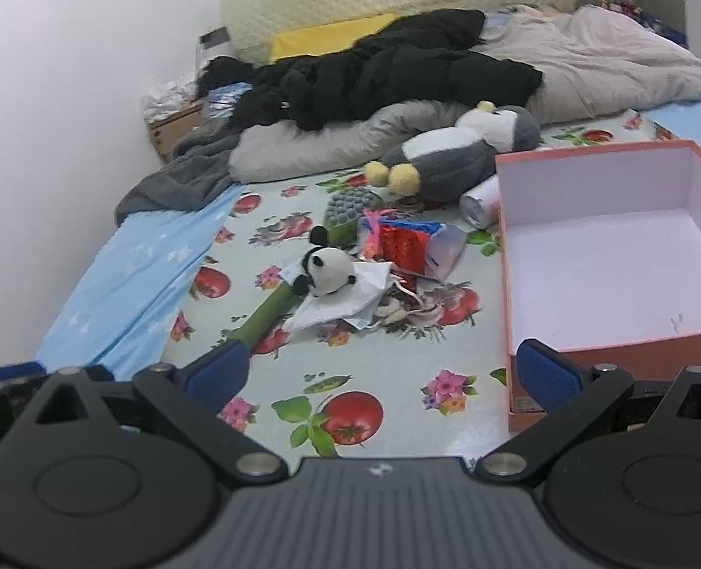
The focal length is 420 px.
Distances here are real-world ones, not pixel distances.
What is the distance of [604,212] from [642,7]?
1999mm

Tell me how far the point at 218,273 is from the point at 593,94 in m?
0.845

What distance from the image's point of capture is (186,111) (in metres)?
1.822

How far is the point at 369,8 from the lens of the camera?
1739 millimetres

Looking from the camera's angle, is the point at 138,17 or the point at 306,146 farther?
the point at 138,17

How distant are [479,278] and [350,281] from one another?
17.2 centimetres

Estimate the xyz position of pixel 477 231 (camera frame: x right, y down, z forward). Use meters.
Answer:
(0.192, -0.079, 0.613)

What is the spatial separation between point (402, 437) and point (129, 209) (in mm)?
1043

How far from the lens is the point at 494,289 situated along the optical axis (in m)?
0.518

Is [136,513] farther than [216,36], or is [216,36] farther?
[216,36]

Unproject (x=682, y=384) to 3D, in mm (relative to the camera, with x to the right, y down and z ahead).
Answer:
(76, 26, 73)

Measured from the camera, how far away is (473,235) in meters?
0.611

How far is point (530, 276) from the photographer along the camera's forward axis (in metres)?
0.507

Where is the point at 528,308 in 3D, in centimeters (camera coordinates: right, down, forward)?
(21.1, 3.2, 47.1)

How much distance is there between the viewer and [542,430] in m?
0.070

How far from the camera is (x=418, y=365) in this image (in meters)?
0.469

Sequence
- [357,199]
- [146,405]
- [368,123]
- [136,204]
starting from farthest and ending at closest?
1. [136,204]
2. [368,123]
3. [357,199]
4. [146,405]

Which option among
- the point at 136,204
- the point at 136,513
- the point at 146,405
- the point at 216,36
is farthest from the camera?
the point at 216,36

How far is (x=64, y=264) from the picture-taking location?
4.590 feet

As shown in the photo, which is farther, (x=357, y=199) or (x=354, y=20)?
(x=354, y=20)

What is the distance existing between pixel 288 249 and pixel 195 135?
0.773 m

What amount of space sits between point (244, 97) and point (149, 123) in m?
1.010

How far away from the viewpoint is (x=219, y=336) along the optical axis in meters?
0.600
